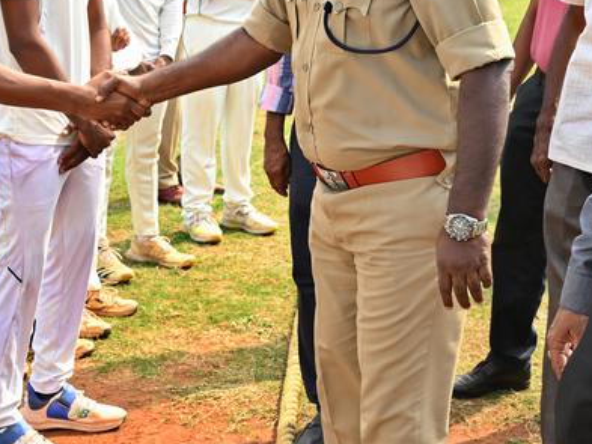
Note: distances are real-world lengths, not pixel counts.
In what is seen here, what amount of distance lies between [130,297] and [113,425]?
1.82m

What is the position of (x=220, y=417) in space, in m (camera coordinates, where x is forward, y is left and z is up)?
(5.49, 0.32, -0.84)

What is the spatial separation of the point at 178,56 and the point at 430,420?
17.7 ft

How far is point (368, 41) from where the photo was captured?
3.48 meters

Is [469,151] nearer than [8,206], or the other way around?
[469,151]

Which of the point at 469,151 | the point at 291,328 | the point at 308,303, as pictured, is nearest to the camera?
the point at 469,151

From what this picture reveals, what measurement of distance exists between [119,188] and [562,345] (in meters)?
6.83

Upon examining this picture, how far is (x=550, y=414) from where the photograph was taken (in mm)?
4269

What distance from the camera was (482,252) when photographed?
338cm

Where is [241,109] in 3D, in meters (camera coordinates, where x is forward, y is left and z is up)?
(8.31, 0.36, 0.74)

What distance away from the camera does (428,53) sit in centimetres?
351

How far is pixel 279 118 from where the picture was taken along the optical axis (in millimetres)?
4764

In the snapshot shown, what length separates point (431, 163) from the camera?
3532 millimetres

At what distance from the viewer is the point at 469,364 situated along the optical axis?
19.8 feet

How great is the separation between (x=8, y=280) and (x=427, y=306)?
199cm

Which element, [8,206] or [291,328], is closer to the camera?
[8,206]

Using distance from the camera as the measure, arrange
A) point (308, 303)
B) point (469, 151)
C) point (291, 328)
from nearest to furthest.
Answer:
point (469, 151)
point (308, 303)
point (291, 328)

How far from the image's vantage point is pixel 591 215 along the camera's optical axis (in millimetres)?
3041

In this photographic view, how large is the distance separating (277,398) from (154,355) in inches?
31.8

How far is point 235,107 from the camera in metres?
8.32

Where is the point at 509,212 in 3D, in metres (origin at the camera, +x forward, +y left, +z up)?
(5.79, -0.97, 0.04)

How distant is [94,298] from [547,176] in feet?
9.42

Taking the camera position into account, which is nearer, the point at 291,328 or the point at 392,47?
the point at 392,47
